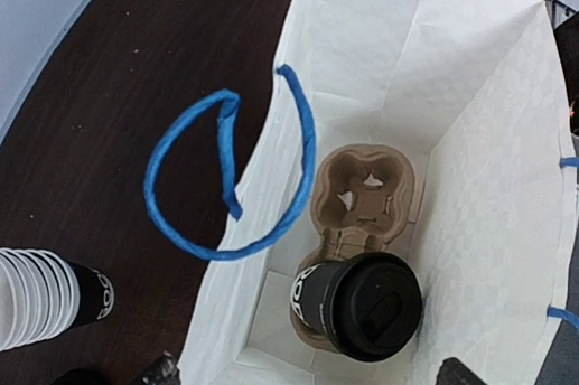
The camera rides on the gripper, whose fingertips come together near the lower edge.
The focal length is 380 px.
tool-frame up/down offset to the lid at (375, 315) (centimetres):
12 down
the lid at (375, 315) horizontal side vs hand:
right
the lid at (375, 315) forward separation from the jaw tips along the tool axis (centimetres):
15
